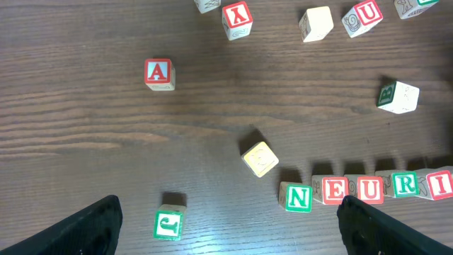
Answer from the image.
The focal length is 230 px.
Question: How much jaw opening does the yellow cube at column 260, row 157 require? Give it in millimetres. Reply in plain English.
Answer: The span of the yellow cube at column 260, row 157 from edge to edge is 32 mm.

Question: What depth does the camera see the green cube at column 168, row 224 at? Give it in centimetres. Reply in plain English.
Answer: The range from the camera to the green cube at column 168, row 224 is 24.8 cm.

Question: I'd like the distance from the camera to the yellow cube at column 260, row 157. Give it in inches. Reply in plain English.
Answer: Seen from the camera, the yellow cube at column 260, row 157 lies at a depth of 10.3 in.

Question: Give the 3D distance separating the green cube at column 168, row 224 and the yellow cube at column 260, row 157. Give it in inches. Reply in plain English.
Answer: The estimated distance from the yellow cube at column 260, row 157 to the green cube at column 168, row 224 is 4.9 in.

